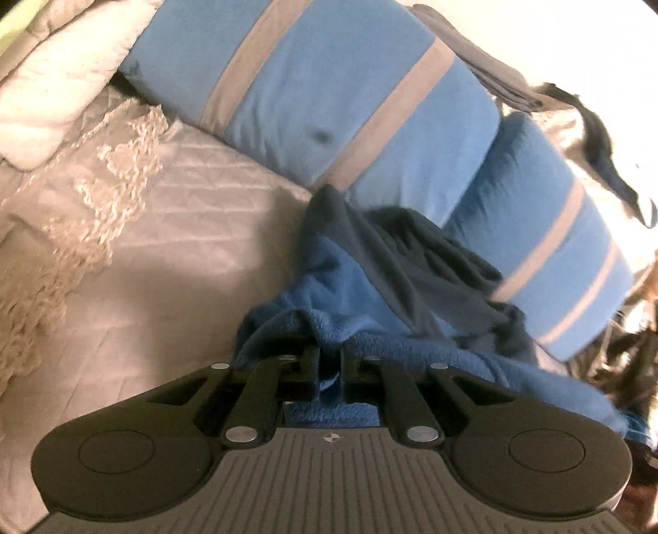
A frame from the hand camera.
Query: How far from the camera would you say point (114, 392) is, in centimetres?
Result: 17.8 centimetres
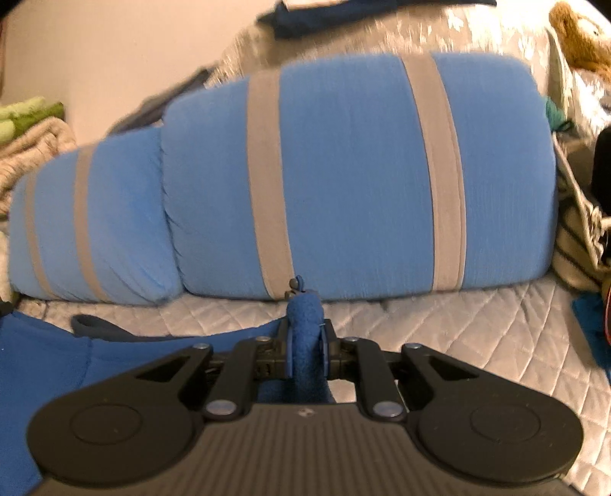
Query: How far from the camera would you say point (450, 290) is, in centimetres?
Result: 35.7 centimetres
